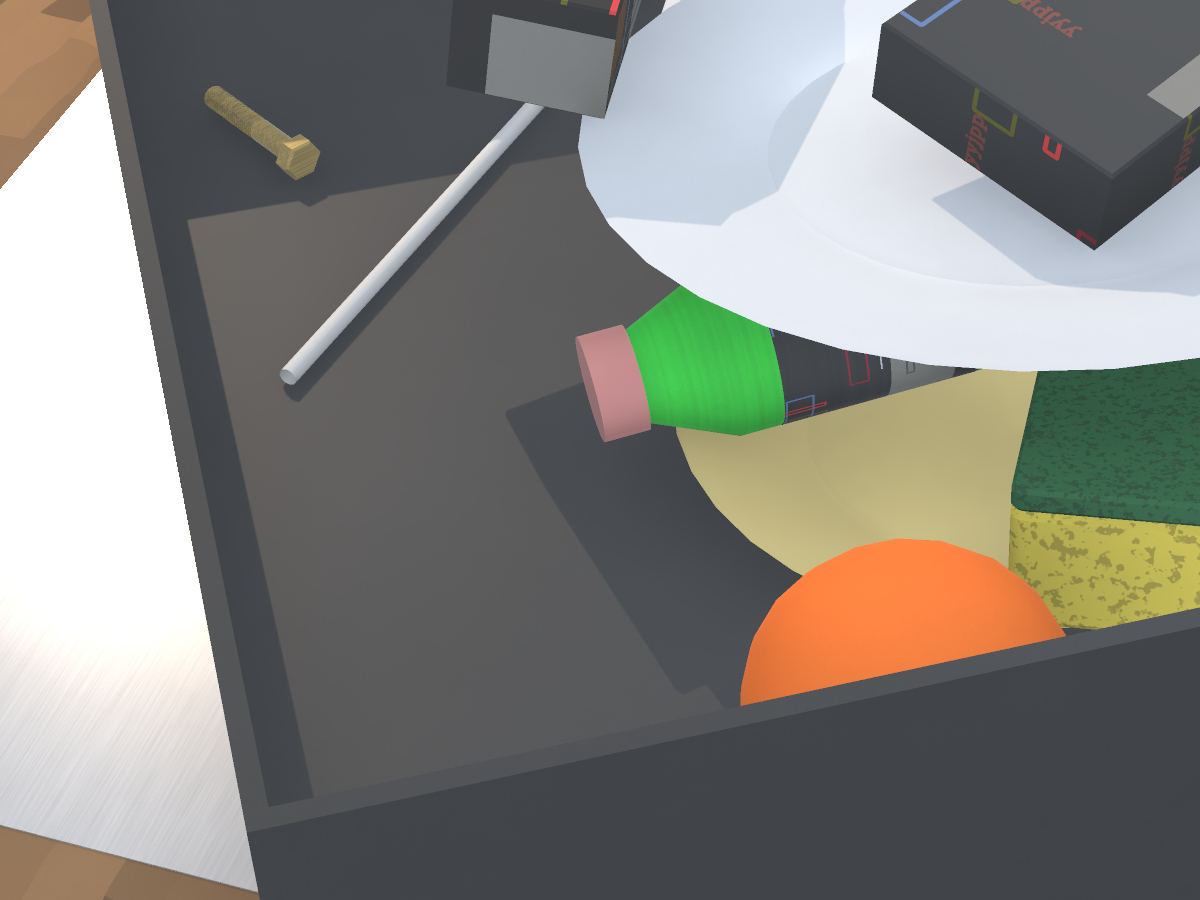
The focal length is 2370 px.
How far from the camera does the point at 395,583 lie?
643 millimetres

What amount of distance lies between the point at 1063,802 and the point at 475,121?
43.5cm

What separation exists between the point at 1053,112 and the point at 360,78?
29.5cm

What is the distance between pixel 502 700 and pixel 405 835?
9.03 inches

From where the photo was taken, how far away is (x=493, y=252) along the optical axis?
74.9cm

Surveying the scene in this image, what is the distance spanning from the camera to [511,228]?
0.758 m

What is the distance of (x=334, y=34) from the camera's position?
84.3cm

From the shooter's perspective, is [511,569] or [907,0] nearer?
[511,569]

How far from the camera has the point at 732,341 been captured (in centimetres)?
63.0

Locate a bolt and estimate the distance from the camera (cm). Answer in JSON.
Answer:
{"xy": [265, 133], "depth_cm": 78.3}

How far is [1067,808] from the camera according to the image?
425 mm

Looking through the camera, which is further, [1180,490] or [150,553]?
[150,553]

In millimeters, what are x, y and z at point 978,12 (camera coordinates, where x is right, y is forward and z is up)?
(101, 632, 117)

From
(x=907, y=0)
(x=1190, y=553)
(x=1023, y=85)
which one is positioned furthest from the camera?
(x=907, y=0)

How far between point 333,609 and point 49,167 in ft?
0.776

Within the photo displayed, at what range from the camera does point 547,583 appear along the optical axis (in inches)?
25.27

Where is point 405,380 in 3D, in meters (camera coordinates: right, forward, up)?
(-0.058, 0.704, 0.021)

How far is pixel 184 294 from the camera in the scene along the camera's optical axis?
73.7 centimetres
